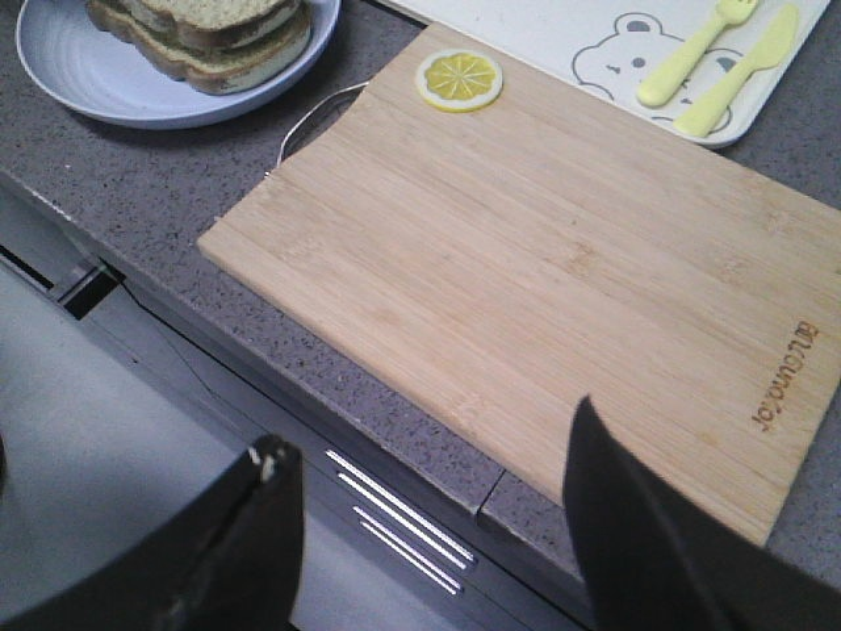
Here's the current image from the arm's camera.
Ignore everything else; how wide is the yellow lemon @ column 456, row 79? 5.8 centimeters.
